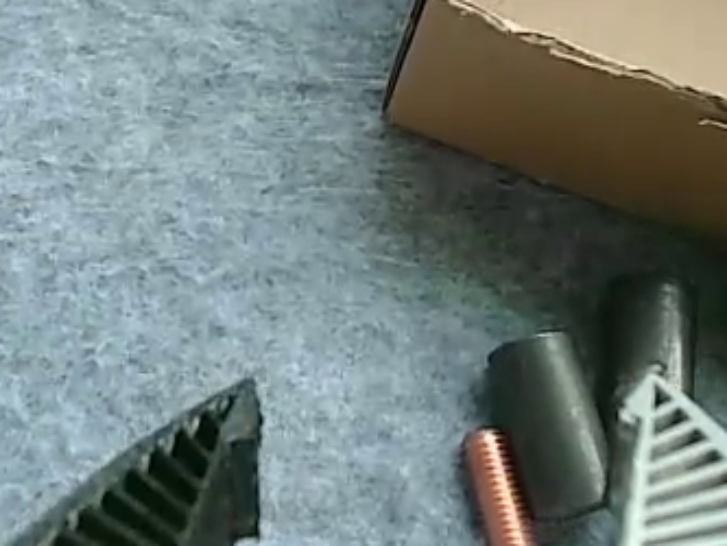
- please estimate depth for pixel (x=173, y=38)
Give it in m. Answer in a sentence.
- The z-distance from the camera to pixel (x=173, y=38) is 0.229 meters.
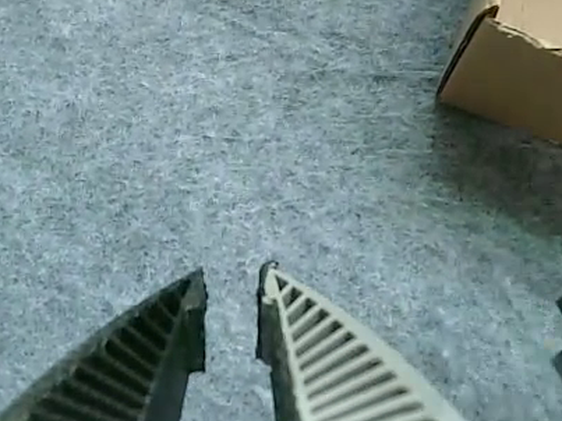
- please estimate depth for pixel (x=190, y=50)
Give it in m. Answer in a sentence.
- The z-distance from the camera to pixel (x=190, y=50) is 0.219 meters.
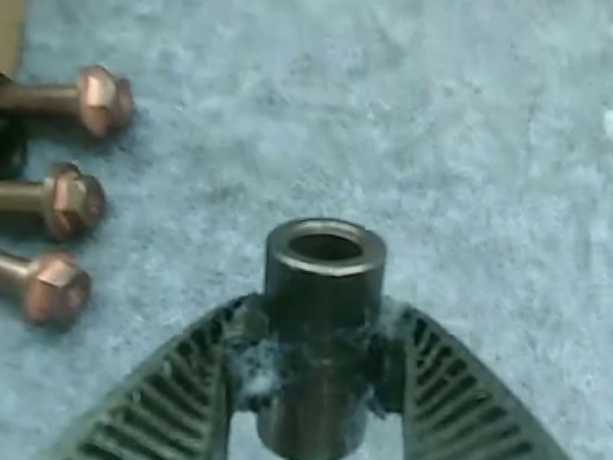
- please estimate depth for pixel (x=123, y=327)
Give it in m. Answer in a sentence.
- The z-distance from the camera to pixel (x=123, y=327) is 0.206 meters.
